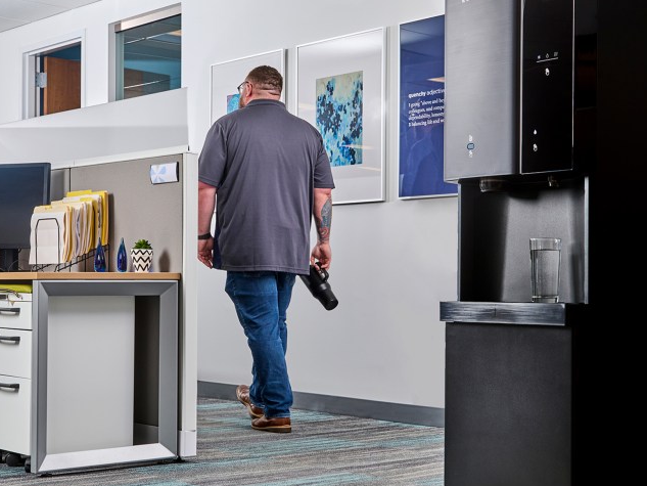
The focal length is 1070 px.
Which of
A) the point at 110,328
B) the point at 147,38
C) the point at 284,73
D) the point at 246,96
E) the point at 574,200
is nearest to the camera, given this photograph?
the point at 574,200

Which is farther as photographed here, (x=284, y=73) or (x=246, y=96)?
(x=284, y=73)

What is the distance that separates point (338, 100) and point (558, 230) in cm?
299

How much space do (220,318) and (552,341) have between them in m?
3.87

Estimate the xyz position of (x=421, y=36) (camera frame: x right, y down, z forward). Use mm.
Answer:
(419, -881, 4542)

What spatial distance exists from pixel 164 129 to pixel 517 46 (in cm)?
396

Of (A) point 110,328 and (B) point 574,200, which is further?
(A) point 110,328

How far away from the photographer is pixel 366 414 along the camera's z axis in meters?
4.77

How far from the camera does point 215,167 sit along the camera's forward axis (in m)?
4.09

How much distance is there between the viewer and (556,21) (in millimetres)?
2000

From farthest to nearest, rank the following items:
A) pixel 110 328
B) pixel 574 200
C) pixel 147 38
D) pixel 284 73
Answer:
1. pixel 147 38
2. pixel 284 73
3. pixel 110 328
4. pixel 574 200

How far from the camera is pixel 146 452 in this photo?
3.54 m

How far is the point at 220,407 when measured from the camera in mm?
5163

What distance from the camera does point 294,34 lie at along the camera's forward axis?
5307mm

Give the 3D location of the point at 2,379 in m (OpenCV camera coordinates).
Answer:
(-1.03, 0.44, 3.50)

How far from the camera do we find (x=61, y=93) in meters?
7.23

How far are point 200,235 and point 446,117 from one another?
2056 mm

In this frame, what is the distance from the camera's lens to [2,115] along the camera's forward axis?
7567 mm

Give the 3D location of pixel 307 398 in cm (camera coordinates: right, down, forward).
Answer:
(-8, 74, 511)

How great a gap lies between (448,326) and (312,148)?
216cm

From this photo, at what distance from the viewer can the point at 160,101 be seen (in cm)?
585

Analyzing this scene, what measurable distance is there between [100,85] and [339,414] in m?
2.85

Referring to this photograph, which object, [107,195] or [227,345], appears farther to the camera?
[227,345]
